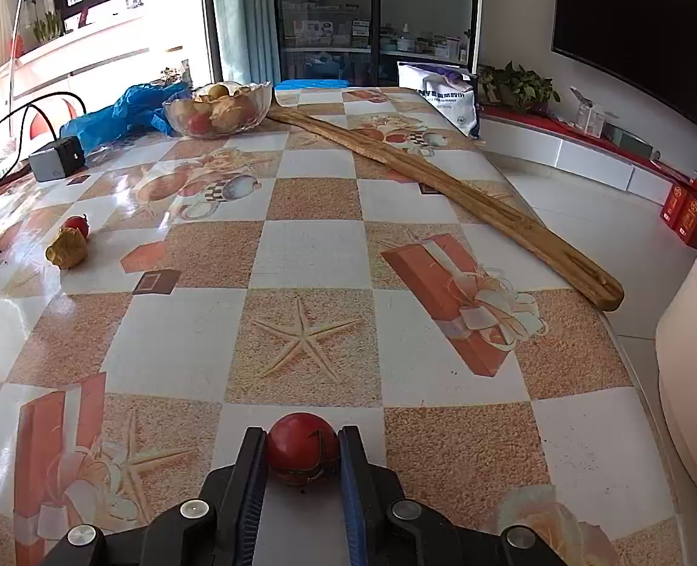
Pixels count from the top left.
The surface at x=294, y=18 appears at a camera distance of 143.1 cm.
